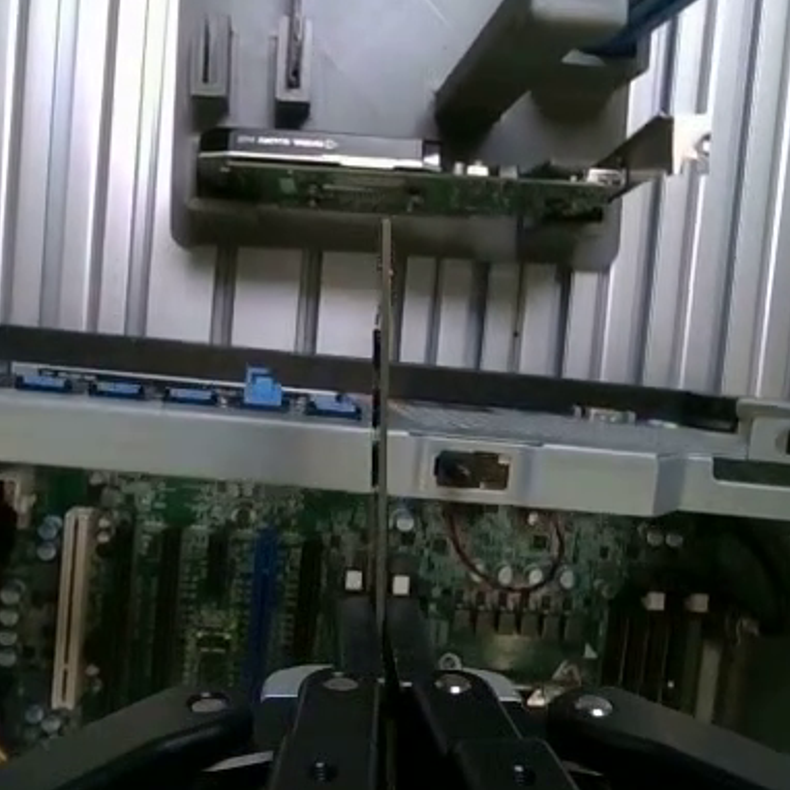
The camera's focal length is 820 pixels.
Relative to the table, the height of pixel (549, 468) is 16.6 centimeters.
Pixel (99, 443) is 16.5 centimeters above the table.
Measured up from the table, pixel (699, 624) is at 2.2 centimeters.
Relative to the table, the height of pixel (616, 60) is 3.8 centimeters.
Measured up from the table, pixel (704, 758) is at 28.7 centimeters.
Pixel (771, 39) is 0.0 centimeters above the table.
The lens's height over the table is 37.2 centimeters.
